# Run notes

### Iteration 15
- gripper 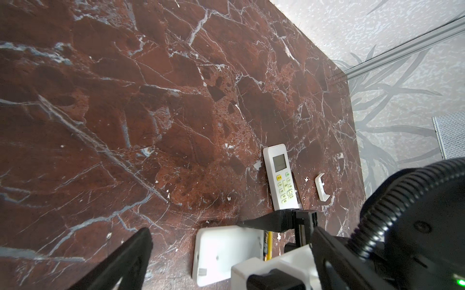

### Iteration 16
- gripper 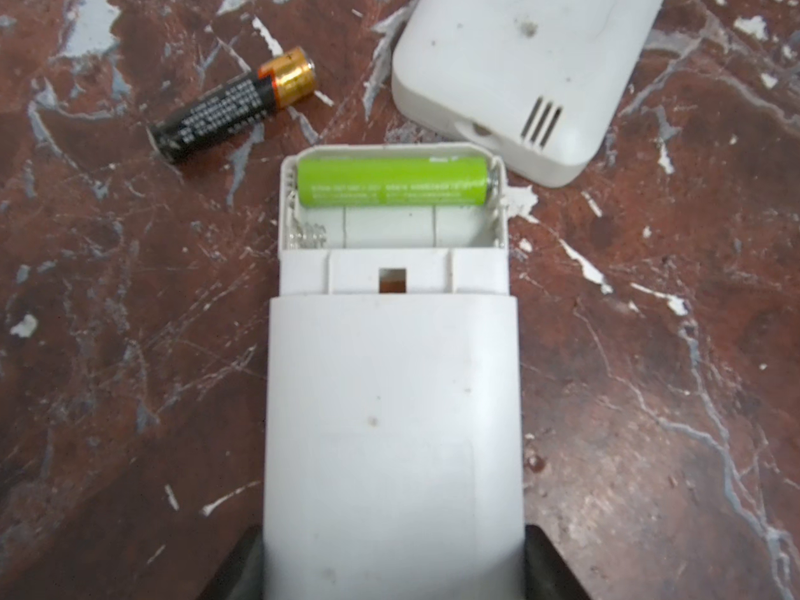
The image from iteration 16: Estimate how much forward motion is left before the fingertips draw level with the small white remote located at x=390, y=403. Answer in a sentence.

Only counting the approach direction, the small white remote located at x=390, y=403 is forward of the fingertip plane by 7 millimeters.

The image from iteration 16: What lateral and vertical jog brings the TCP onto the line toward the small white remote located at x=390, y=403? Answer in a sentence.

Aiming the tool tip at the small white remote located at x=390, y=403 without moving forward requires 1 millimeter left and 34 millimeters up.

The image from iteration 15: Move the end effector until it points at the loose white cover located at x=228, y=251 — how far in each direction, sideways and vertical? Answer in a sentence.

Depth aside, aligning with the loose white cover located at x=228, y=251 needs a move of 3 millimeters left and 112 millimeters down.

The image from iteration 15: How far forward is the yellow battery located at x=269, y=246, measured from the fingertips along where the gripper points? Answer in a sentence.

For the fingertips to be even with the yellow battery located at x=269, y=246, the arm must advance 94 millimeters.

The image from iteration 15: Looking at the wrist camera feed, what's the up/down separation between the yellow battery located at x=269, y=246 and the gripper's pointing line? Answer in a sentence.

Aligning the fingers with the yellow battery located at x=269, y=246, as seen in the wrist camera, takes a vertical move of 152 millimeters down.

